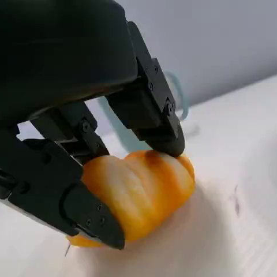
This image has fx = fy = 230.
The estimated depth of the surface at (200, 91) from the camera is 17.3 inches.
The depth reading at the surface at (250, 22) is 14.4 inches.
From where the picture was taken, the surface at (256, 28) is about 14.4 inches away.
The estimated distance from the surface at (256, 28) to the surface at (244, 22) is 0.8 inches.
